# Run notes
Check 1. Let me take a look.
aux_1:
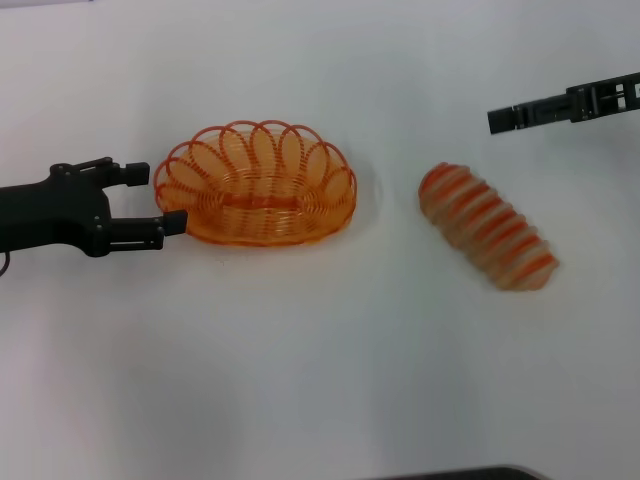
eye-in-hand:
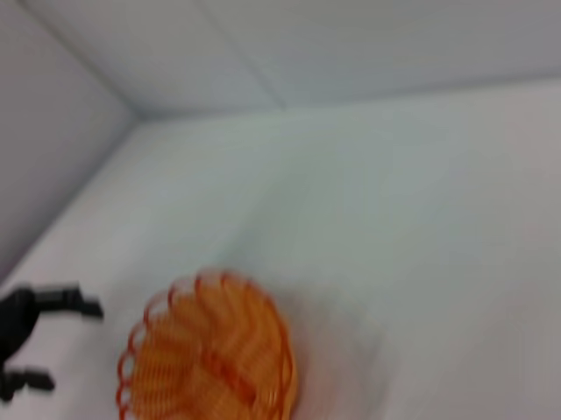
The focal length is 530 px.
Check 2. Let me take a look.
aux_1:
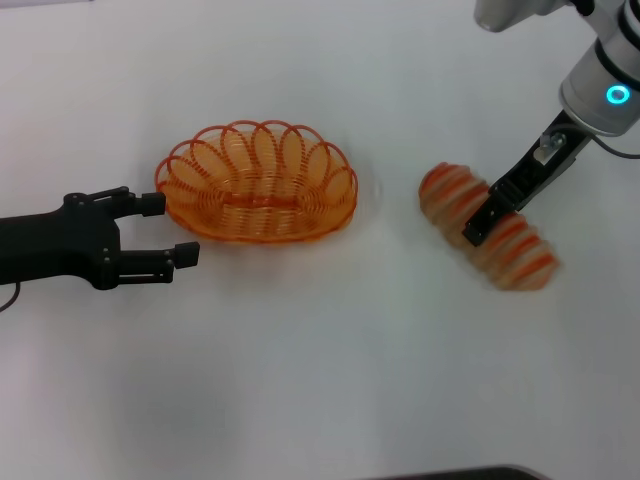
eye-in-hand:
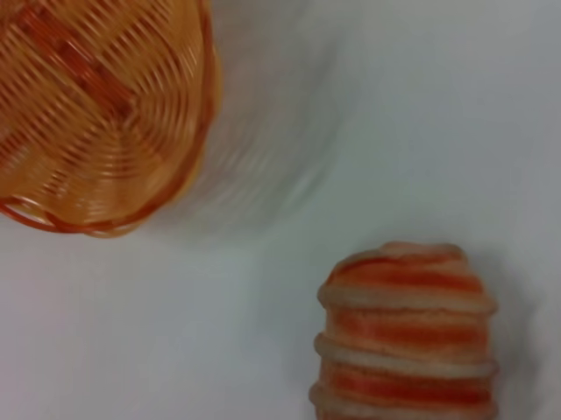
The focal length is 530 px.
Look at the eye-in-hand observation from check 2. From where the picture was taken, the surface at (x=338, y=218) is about 0.217 m away.
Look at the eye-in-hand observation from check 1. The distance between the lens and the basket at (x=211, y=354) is 0.413 m.
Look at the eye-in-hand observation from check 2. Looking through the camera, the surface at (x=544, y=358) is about 0.195 m away.
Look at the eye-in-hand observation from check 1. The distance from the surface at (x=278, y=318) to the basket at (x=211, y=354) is 0.071 m.
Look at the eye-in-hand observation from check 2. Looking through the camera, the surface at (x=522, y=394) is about 0.195 m away.
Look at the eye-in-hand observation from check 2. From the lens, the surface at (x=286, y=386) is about 0.213 m away.
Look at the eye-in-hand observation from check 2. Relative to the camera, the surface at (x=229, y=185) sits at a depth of 0.228 m.
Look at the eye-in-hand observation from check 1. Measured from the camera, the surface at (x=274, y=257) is 0.453 m away.
